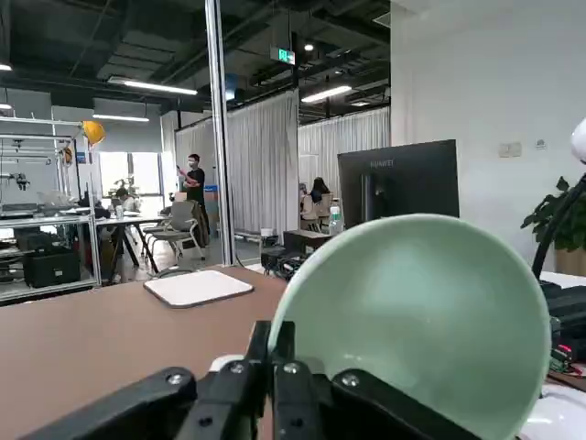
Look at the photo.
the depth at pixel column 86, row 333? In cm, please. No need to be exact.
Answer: 75 cm
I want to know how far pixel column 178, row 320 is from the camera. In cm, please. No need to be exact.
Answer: 80 cm
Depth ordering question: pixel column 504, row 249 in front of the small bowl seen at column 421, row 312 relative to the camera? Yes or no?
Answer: yes
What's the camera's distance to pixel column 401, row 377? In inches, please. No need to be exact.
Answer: 7 in
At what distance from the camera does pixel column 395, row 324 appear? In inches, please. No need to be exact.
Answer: 7 in
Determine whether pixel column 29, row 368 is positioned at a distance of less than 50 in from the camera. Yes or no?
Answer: yes
